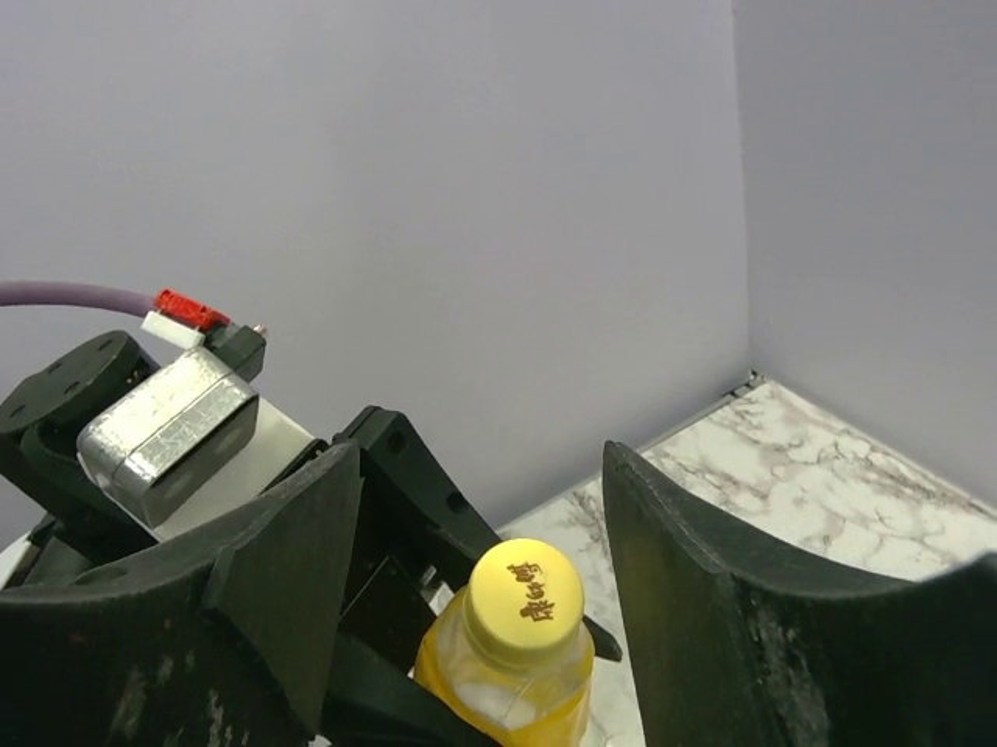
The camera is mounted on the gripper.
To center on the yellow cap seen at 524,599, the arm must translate right.
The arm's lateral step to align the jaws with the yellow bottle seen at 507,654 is seven millimetres to the right.
